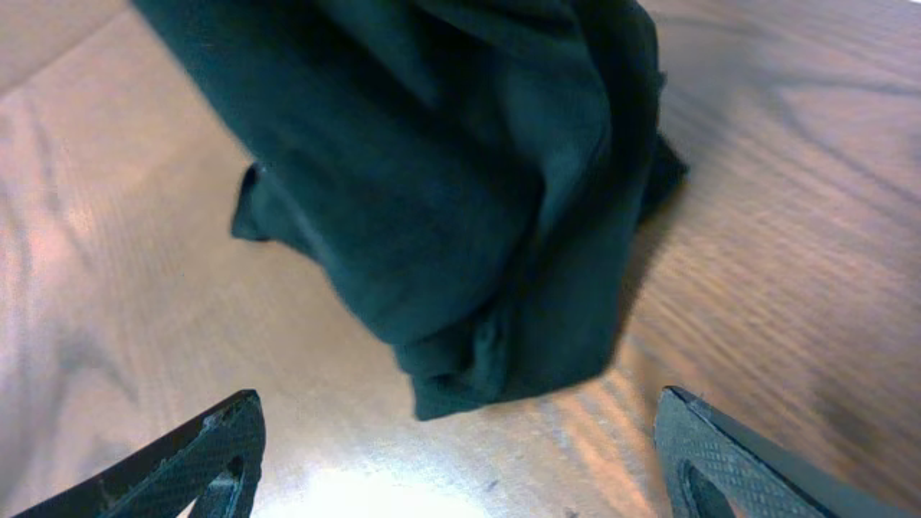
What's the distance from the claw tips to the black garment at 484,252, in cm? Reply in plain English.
Distance from the fingertips to the black garment at 484,252: 8.9 cm.
